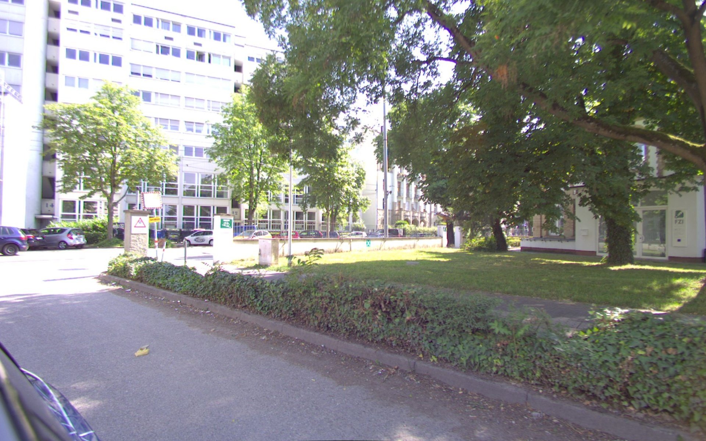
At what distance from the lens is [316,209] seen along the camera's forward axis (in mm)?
50737

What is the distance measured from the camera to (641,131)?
7.06 m

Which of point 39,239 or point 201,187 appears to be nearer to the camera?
point 39,239

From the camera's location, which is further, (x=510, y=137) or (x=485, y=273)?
(x=510, y=137)

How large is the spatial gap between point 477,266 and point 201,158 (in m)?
38.4

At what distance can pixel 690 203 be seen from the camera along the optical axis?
15.8 metres

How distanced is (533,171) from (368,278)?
7752mm

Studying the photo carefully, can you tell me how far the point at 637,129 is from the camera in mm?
7092

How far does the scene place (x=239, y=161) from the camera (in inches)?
1394

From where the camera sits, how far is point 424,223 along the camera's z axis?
74870 mm

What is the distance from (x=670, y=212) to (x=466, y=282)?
1456cm

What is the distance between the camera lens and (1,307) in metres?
6.60

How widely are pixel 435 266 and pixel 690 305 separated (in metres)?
7.28

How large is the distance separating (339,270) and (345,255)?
6.60m

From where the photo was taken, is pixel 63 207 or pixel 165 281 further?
pixel 63 207

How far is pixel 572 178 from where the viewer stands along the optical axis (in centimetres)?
1011

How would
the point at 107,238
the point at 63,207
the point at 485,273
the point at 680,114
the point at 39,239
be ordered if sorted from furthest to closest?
the point at 63,207, the point at 107,238, the point at 39,239, the point at 680,114, the point at 485,273

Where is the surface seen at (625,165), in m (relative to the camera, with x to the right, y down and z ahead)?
(8.22, -1.55, 10.84)

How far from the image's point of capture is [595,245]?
1967 cm

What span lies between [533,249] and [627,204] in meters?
13.2

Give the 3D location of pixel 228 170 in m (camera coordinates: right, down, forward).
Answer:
(-12.96, -5.16, 40.04)

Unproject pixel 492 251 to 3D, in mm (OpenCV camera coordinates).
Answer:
(8538, 1819, 21544)

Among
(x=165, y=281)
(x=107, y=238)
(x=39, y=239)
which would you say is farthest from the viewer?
(x=107, y=238)
